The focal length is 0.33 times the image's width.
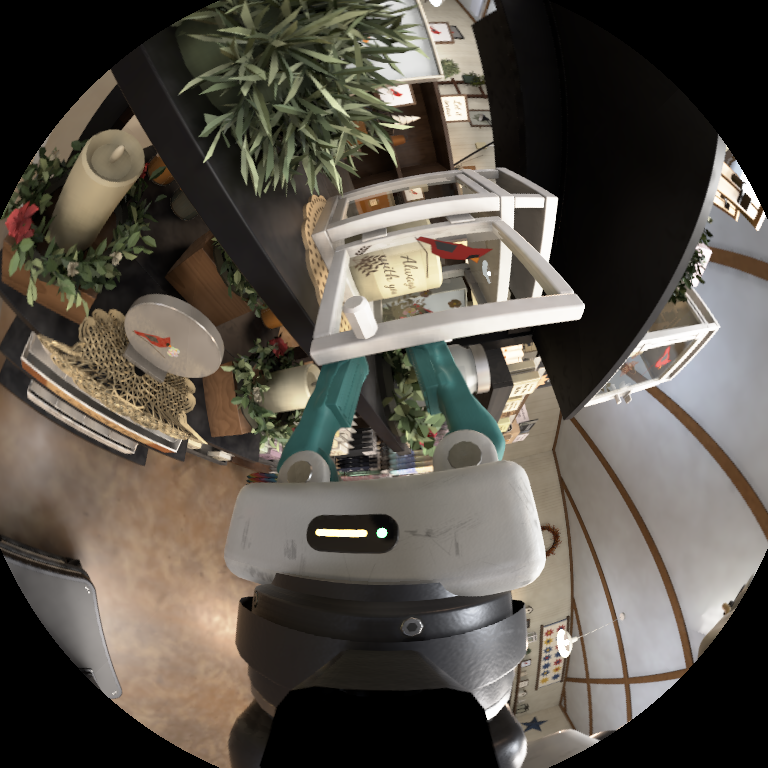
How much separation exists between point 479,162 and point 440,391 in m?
3.24

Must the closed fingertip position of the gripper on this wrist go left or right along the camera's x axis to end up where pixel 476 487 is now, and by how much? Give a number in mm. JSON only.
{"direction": "right", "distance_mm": 17}

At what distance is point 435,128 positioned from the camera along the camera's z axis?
895 millimetres

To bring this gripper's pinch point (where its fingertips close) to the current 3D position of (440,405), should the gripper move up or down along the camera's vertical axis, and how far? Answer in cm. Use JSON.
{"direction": "down", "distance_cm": 2.5}

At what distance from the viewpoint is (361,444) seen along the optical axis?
3.227ft

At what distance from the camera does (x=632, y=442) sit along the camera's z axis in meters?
1.62

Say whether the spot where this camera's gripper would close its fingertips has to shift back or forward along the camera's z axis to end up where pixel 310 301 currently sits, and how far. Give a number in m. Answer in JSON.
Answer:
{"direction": "forward", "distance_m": 0.029}

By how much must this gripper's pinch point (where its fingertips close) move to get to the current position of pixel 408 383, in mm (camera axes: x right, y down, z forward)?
(25, 17, 142)

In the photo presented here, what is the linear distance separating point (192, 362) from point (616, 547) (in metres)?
3.86

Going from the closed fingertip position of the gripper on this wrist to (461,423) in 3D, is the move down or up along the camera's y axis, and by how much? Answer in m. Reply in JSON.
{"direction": "down", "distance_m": 0.029}

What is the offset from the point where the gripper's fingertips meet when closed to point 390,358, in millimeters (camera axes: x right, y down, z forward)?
(7, -14, 185)

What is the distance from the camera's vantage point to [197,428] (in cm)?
34.3

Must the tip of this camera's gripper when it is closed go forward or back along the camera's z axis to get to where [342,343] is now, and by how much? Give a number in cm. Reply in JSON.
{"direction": "back", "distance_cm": 2.2}

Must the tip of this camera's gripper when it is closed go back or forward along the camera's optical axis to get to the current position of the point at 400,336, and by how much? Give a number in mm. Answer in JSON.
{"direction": "back", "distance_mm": 26}

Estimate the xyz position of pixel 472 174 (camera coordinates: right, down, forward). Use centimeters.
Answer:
(8.1, -19.2, 16.4)

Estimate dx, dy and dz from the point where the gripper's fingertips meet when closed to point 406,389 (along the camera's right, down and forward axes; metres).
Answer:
(0.024, 0.023, 0.154)

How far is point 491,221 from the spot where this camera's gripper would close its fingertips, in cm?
12.0

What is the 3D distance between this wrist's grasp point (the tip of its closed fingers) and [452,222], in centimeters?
10.4

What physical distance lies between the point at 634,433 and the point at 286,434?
296.2cm

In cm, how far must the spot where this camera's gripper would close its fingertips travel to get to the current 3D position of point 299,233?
10.5
